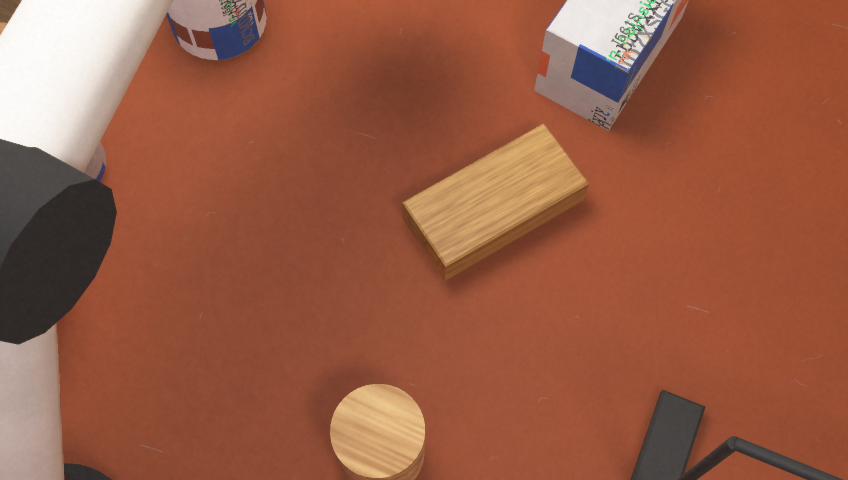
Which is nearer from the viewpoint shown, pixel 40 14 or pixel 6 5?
pixel 40 14

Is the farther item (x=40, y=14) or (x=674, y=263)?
(x=674, y=263)

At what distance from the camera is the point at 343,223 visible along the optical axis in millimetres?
766

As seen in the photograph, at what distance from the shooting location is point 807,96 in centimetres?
81.0

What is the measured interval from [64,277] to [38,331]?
2.4 cm

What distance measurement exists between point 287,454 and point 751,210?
0.375 meters

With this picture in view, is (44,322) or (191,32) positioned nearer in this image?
(44,322)

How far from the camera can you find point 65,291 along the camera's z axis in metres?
0.424

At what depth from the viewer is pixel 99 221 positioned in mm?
421

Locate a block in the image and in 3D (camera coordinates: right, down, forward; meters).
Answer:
(494, 201), at (0.049, -0.027, 0.739)

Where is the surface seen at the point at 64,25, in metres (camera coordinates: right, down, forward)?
(-0.146, -0.087, 0.429)

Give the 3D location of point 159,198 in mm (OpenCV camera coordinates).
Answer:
(-193, -30, 773)

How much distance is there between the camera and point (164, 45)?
824 millimetres

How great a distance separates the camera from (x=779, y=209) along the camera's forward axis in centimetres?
77.2

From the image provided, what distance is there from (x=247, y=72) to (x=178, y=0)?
8.7 cm

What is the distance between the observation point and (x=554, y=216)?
765 millimetres

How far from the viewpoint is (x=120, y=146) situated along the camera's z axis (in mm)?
789

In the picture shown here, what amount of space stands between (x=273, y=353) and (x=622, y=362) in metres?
0.240
